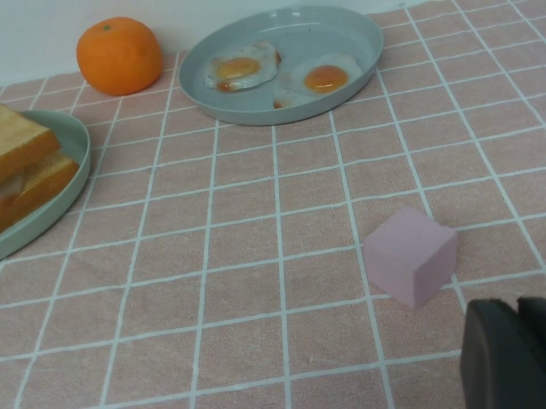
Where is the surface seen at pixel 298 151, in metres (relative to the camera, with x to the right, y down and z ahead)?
(0.019, -0.040, 0.392)

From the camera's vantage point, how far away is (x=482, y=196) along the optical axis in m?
0.319

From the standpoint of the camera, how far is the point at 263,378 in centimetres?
26.0

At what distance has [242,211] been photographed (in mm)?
356

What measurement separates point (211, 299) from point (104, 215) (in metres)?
0.126

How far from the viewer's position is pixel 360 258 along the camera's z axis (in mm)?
302

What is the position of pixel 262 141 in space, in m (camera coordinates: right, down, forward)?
(-0.008, -0.050, 0.412)

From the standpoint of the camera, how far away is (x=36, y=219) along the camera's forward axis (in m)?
0.364

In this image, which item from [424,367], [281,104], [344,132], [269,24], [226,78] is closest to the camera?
[424,367]

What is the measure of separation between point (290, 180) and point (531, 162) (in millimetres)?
162

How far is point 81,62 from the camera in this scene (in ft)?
1.612

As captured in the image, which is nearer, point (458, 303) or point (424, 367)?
point (424, 367)

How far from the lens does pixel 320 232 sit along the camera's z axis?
325mm

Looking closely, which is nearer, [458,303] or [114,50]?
[458,303]

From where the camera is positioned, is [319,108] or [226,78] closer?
[319,108]

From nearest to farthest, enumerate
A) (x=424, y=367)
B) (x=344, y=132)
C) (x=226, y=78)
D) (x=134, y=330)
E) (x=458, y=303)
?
(x=424, y=367) → (x=458, y=303) → (x=134, y=330) → (x=344, y=132) → (x=226, y=78)

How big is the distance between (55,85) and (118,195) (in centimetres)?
22.8

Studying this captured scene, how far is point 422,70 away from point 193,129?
0.204 metres

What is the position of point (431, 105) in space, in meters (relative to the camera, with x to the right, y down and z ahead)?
(0.124, -0.078, 0.400)

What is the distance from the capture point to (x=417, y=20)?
51.1cm

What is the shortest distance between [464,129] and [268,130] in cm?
15.3

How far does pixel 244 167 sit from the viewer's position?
0.391m
